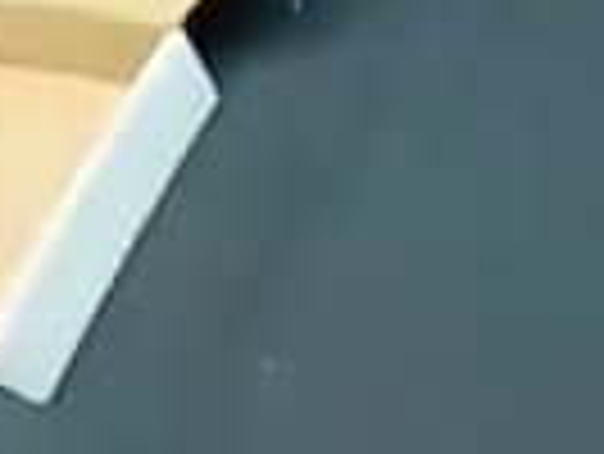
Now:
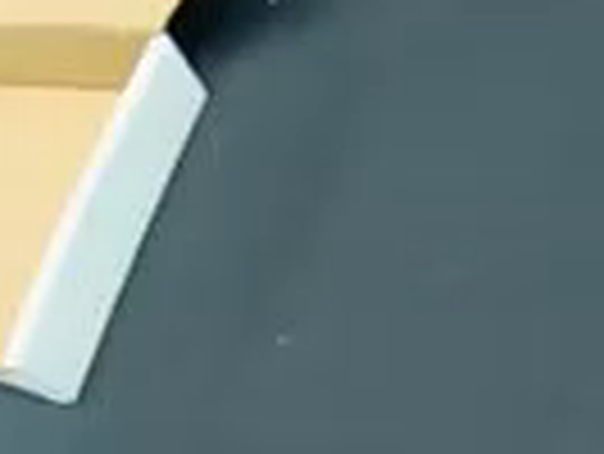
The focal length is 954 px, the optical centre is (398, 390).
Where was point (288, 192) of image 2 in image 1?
[290, 209]
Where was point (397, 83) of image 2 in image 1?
[415, 108]
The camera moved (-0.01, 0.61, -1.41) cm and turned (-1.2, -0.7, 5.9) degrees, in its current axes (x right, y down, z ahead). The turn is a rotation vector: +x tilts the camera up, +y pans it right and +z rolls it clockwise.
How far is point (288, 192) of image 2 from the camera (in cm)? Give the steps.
In image 1: (290, 209)
Lens distortion: small
Without the rotation = (290, 209) rotated by (1.2, 0.7, -5.9) degrees = (282, 200)
Shift in y = 200 - 192 = 8 px, too small to triangulate
Depth by eye ~ 35.1 cm
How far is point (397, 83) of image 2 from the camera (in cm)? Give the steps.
In image 1: (415, 108)
Lens distortion: too large to triangulate
Depth by eye ~ 35.3 cm
